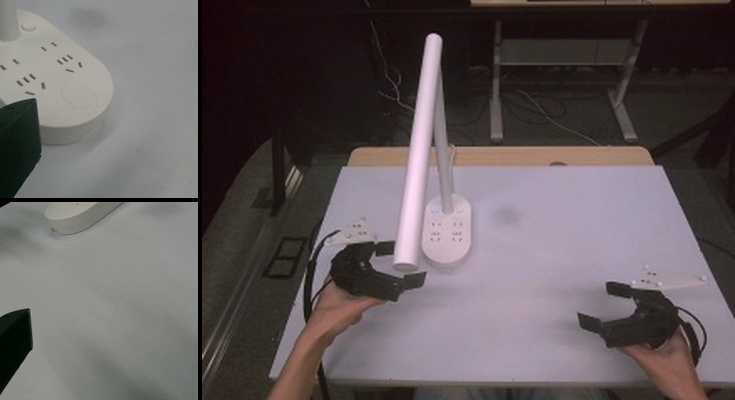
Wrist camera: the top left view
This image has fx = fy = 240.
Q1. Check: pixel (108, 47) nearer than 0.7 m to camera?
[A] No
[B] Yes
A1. B

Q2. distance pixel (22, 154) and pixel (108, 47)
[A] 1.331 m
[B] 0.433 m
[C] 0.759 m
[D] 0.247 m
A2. D

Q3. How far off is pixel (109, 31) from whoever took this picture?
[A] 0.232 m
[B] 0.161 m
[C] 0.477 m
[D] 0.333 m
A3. D

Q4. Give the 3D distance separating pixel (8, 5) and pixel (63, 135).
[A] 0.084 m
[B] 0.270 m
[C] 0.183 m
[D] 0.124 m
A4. D

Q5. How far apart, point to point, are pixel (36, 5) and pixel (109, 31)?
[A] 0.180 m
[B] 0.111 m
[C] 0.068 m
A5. B

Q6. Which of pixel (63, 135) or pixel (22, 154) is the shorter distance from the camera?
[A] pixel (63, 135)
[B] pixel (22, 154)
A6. B

